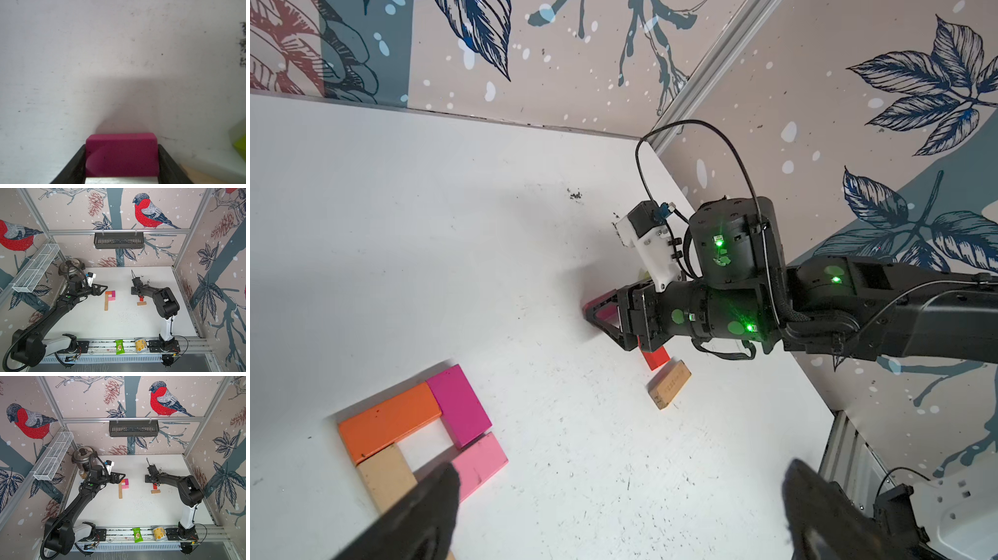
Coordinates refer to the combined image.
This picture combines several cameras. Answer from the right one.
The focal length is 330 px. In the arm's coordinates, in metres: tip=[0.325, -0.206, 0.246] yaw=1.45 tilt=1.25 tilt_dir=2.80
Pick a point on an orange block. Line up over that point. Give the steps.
Orange block: pixel (389, 420)
Going straight down, the gripper lands at: (444, 546)
Offset right in the picture ≈ -0.065 m
Offset up in the picture ≈ 0.068 m
Picture right, in the arm's axes = (cos(yaw), sin(yaw)) = (cos(1.45), sin(1.45)) = (0.121, 0.993)
Picture up, in the arm's axes = (-sin(yaw), cos(yaw)) = (-0.993, 0.121)
Move = offset right × picture right + offset up × picture up = -0.065 × (0.121, 0.993) + 0.068 × (-0.993, 0.121) = (-0.075, -0.056) m
Goal = tip + move = (0.325, -0.206) + (-0.075, -0.056) = (0.250, -0.262) m
Length of the move = √((-0.075)² + (-0.056)²) = 0.094 m
Lined up before moving (within 0.02 m)? 0.094 ≥ 0.02, so no
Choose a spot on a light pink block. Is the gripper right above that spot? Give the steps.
Light pink block: pixel (484, 458)
Going straight down, the gripper lands at: (444, 546)
Offset right in the picture ≈ 0.009 m
Offset up in the picture ≈ 0.055 m
Picture right, in the arm's axes = (cos(yaw), sin(yaw)) = (cos(1.45), sin(1.45)) = (0.121, 0.993)
Picture up, in the arm's axes = (-sin(yaw), cos(yaw)) = (-0.993, 0.121)
Move = offset right × picture right + offset up × picture up = 0.009 × (0.121, 0.993) + 0.055 × (-0.993, 0.121) = (-0.054, 0.016) m
Goal = tip + move = (0.325, -0.206) + (-0.054, 0.016) = (0.271, -0.190) m
Length of the move = √((-0.054)² + 0.016²) = 0.056 m
Lined up (within 0.02 m)? 0.056 ≥ 0.02, so no
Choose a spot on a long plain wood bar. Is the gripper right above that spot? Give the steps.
Long plain wood bar: pixel (383, 474)
Going straight down, the gripper lands at: (444, 546)
Offset right in the picture ≈ -0.056 m
Offset up in the picture ≈ 0.036 m
Picture right, in the arm's axes = (cos(yaw), sin(yaw)) = (cos(1.45), sin(1.45)) = (0.121, 0.993)
Picture up, in the arm's axes = (-sin(yaw), cos(yaw)) = (-0.993, 0.121)
Move = offset right × picture right + offset up × picture up = -0.056 × (0.121, 0.993) + 0.036 × (-0.993, 0.121) = (-0.043, -0.051) m
Goal = tip + move = (0.325, -0.206) + (-0.043, -0.051) = (0.282, -0.257) m
Length of the move = √((-0.043)² + (-0.051)²) = 0.067 m
Lined up (within 0.02 m)? 0.067 ≥ 0.02, so no
